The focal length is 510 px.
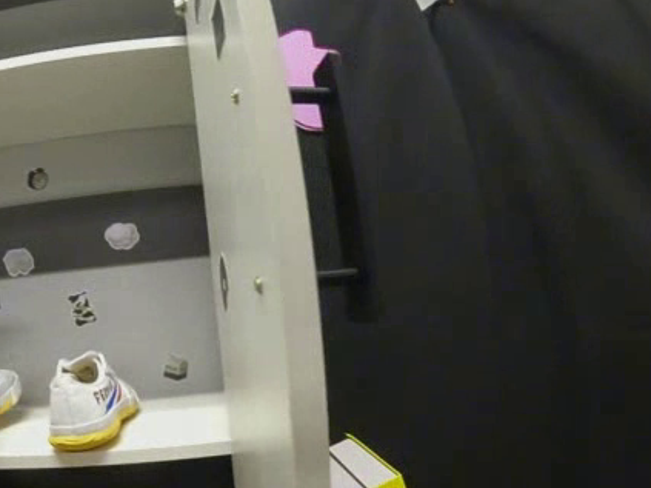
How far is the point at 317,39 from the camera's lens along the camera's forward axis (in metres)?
1.04

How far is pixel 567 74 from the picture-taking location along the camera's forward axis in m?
0.83

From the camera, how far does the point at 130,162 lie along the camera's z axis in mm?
700

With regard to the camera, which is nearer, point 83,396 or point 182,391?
point 83,396

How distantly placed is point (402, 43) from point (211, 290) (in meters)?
0.82

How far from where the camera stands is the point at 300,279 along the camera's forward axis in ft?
0.60

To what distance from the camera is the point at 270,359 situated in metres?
0.21

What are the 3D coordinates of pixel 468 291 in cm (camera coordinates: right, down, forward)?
(29.8, 10.1, 98.0)

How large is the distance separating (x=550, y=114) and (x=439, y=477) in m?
0.85

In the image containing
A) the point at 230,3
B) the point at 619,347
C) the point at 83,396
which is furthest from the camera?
the point at 619,347

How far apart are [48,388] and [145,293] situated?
224 mm

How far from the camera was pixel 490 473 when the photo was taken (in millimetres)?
916

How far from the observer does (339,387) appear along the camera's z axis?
88.2cm

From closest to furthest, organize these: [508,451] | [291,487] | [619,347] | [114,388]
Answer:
[291,487], [114,388], [619,347], [508,451]

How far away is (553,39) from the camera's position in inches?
33.25

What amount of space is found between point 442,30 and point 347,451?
1.10 meters

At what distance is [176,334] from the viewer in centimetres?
68.0

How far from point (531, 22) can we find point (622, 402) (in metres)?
0.84

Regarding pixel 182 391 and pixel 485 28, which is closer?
pixel 182 391

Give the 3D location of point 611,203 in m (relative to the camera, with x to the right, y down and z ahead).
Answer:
(0.515, -0.100, 0.766)

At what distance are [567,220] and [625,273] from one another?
0.16m

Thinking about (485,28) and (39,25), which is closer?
(39,25)

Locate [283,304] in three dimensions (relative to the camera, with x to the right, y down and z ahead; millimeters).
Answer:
(-15, 25, 180)
